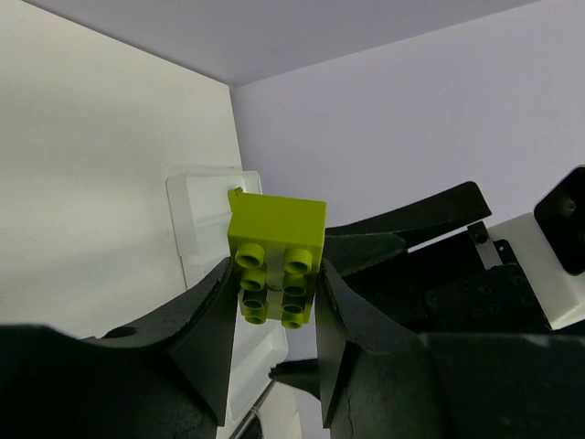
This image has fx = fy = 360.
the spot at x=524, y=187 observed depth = 27.0 in
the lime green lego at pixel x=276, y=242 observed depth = 4.5 in
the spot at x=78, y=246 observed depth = 16.8 in
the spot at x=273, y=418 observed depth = 32.2 in
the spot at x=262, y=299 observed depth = 5.6 in
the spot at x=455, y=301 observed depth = 7.2 in
